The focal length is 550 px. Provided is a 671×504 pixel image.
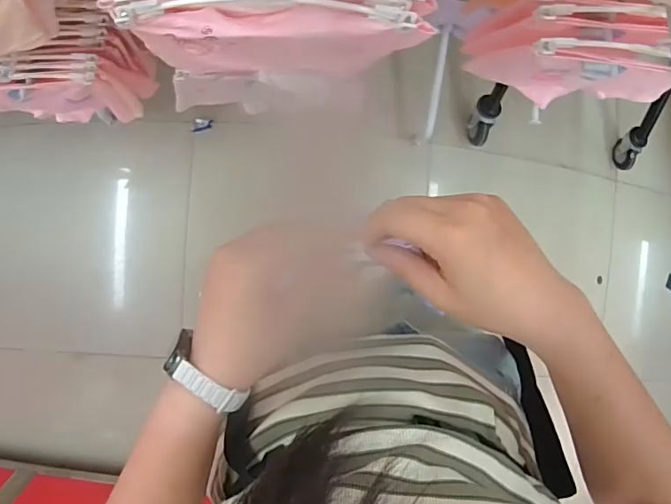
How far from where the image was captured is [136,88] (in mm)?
894

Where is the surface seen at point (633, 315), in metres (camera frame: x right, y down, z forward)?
(0.982, 0.172, 1.599)

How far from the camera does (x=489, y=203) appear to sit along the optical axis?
306mm

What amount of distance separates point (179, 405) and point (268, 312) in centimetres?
8.2

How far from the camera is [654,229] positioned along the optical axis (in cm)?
158.7

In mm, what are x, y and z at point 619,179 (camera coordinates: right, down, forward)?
(891, -259, 1554)

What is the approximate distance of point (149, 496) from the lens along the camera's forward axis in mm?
322

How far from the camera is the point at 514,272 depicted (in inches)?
11.32

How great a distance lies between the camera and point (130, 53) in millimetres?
813

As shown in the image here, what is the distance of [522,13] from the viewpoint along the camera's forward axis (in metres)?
0.544

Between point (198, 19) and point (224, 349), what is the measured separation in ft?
1.053

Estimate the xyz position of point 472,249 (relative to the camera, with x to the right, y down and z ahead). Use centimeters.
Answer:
(7.3, -0.3, 28.7)

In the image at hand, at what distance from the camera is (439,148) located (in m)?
1.434

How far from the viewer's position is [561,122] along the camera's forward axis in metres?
1.487
